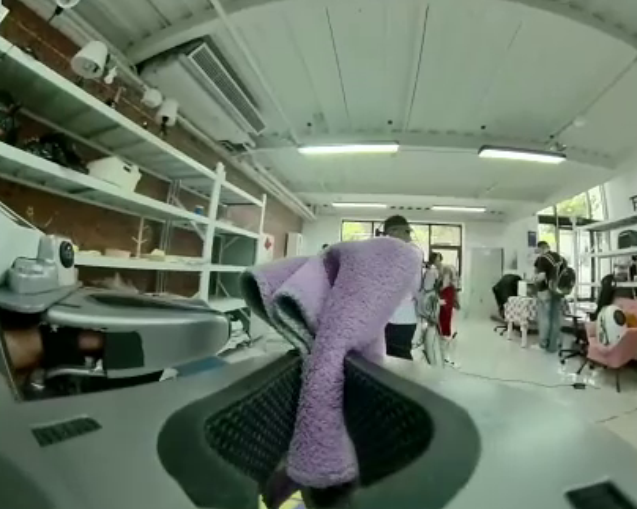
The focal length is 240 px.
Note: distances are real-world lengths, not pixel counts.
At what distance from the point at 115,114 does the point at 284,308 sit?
72.63 inches

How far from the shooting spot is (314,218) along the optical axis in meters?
5.623

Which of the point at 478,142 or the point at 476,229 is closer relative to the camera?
the point at 478,142

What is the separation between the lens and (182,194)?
253.2 cm

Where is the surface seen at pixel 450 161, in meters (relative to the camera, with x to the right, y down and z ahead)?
(2.043, -1.412, 3.184)

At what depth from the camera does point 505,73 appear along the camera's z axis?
1491 millimetres

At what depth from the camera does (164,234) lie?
234.9cm

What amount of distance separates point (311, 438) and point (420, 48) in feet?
8.197

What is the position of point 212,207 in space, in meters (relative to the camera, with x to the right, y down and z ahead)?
(-1.073, -0.463, 2.227)

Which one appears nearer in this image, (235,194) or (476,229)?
(235,194)

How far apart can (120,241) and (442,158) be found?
4.168 meters

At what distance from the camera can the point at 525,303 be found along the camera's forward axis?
3.075m

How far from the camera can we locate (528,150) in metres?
2.179

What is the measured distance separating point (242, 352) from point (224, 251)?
144.4 cm

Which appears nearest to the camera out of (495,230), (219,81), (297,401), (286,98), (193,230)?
(297,401)

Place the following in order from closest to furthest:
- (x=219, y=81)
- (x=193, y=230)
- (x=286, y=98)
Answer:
1. (x=219, y=81)
2. (x=286, y=98)
3. (x=193, y=230)

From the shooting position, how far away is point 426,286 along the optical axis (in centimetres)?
165.4

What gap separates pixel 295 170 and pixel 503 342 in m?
4.707

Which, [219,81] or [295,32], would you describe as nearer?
[295,32]

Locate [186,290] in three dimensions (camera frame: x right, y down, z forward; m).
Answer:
(-1.653, 0.478, 2.765)

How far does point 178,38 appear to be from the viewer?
4.394ft

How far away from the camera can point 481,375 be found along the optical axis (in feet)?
7.518

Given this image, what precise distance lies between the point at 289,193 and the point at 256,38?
117.76 inches
